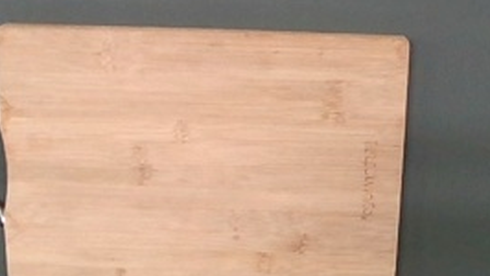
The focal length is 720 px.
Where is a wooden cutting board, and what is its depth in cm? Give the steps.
Position in the image: (194, 166)
Opposite edges: (7, 162), (399, 175)
Apparent size = √((399 - 7)² + (175 - 162)²) = 392 px
True size ≈ 32.6 cm
Distance = focal length × true size / apparent size = 720 × 32.6 / 392 = 59.9 cm
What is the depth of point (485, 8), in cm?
57.1
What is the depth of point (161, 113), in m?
0.58
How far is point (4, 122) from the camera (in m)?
0.58
